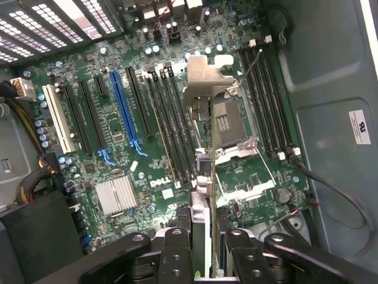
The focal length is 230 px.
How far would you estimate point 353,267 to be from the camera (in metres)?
0.08

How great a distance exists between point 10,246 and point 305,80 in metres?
0.33

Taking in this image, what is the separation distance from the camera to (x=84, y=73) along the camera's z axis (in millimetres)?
294

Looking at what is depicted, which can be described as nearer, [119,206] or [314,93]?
[314,93]

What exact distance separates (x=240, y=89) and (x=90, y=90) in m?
0.19

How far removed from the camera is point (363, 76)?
0.18 metres

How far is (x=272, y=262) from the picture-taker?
0.10 meters

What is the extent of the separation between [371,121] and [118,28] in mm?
276

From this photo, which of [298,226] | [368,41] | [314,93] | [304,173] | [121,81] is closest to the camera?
[368,41]

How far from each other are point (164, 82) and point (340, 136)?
205mm

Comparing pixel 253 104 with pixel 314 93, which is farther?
pixel 253 104

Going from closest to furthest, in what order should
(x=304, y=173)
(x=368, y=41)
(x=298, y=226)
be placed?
1. (x=368, y=41)
2. (x=304, y=173)
3. (x=298, y=226)

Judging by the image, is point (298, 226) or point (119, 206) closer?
point (119, 206)

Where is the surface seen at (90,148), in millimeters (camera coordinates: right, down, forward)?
(-126, 5, 298)

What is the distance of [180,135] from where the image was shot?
0.977 feet

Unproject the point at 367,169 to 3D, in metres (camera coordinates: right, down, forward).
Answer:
(0.158, 0.022, 0.203)

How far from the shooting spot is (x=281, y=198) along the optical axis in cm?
30.7

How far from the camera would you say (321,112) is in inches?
9.74

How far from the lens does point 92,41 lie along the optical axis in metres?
0.29

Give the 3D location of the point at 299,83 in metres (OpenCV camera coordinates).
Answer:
(0.132, -0.073, 0.276)

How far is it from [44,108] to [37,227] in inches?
5.84

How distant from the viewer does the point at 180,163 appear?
0.30 m

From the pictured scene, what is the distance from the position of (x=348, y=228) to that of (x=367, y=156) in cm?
9.8
